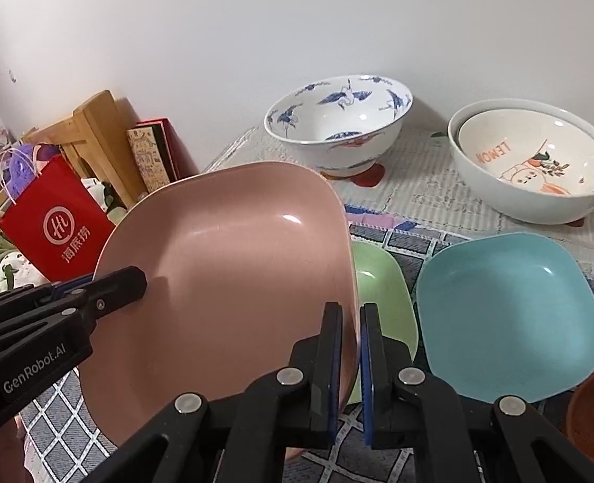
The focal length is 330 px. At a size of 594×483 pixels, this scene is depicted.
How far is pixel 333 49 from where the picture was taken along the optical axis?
0.413 meters

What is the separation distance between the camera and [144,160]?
2.564ft

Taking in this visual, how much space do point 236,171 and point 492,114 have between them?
0.328m

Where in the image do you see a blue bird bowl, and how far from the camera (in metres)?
[338,124], 0.442 metres

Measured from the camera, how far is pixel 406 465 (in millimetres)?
166

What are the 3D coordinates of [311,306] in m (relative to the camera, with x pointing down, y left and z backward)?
(0.028, -0.006, -0.139)

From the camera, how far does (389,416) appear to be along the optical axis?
0.216 ft

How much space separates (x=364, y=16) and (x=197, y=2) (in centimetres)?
31.2

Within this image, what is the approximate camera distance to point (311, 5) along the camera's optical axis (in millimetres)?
375

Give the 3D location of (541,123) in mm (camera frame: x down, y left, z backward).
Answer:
(-148, -298, -301)

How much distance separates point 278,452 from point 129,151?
36.19 inches

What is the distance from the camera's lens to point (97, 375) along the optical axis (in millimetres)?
135

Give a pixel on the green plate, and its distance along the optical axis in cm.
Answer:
(386, 288), 24.1 cm

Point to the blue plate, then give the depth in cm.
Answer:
(507, 314), 21.9 cm

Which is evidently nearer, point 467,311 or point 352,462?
point 352,462

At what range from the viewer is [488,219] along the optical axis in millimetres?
291

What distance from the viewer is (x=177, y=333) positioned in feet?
0.529

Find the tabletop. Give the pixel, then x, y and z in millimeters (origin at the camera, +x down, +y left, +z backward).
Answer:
(354, 478), at (159, -31, -174)

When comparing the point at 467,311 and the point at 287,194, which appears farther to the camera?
the point at 467,311

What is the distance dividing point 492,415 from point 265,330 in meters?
0.104

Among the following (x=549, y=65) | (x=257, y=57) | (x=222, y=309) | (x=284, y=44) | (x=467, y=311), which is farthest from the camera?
(x=257, y=57)
